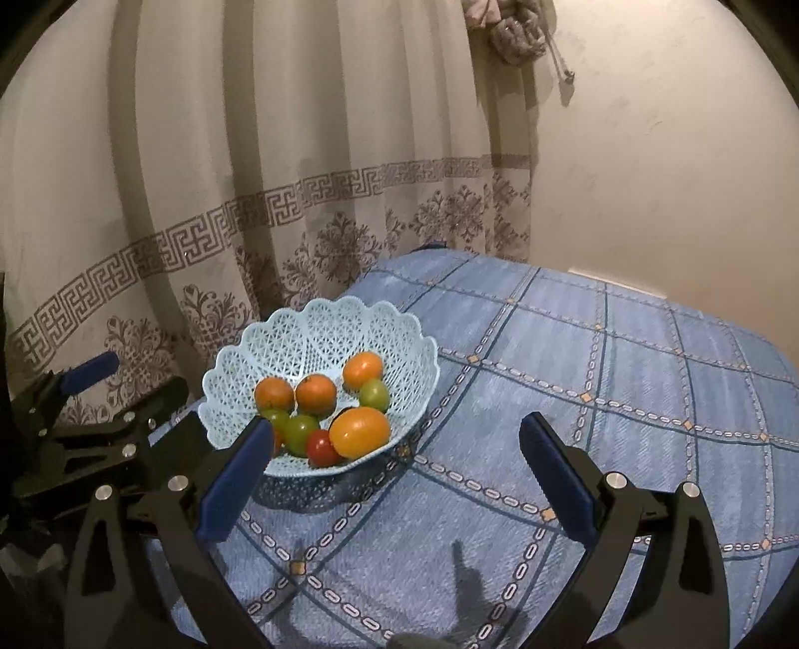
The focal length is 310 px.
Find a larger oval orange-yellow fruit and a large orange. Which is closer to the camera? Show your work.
Larger oval orange-yellow fruit: pixel (359, 431), depth ≈ 19.8 cm
Large orange: pixel (364, 366), depth ≈ 28.6 cm
Comparison: 19.8 < 28.6
Closer to the camera: larger oval orange-yellow fruit
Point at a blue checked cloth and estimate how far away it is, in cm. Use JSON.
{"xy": [445, 539], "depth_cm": 17.3}
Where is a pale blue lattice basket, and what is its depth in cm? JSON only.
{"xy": [292, 345], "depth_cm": 33.4}
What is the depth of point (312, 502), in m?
0.20
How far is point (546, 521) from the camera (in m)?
0.17
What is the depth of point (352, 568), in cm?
15.9
